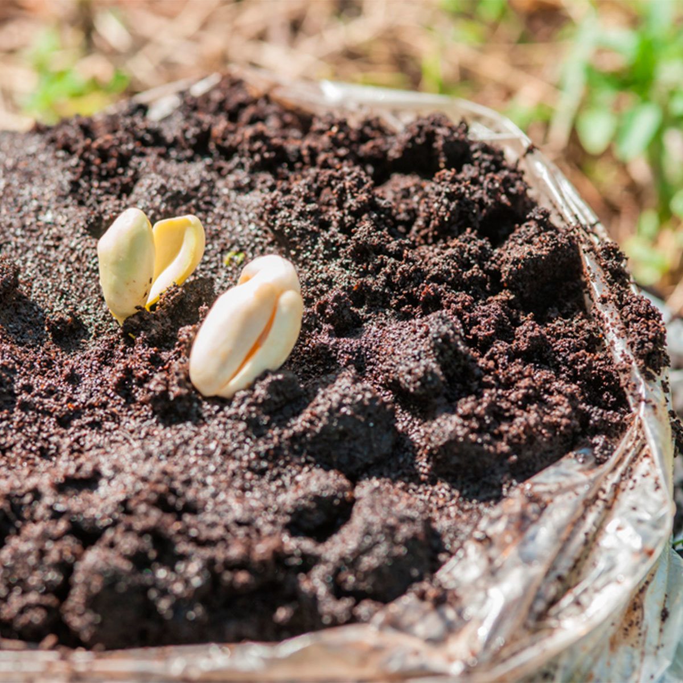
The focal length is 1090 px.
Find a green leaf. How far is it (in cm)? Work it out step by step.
Location: (638, 130)
Edge pixels: (621, 160), (653, 102)
Size in the image = sqrt((653 - 621)**2 + (160 - 102)**2) = 66 px
Real size ~ 1.6 cm
Depth = focal length * real size / size in the image = 1090 * 1.6 / 66 = 26.4 cm
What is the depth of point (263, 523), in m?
0.153
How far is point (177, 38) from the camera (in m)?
0.314
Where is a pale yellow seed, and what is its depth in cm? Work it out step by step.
Location: (249, 328)
Edge pixels: (204, 393), (291, 263)
Size in the image = sqrt((291 - 204)**2 + (393 - 263)**2) = 156 px
Real size ~ 2.3 cm
Depth = focal length * real size / size in the image = 1090 * 2.3 / 156 = 16.1 cm
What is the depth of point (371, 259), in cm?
18.1
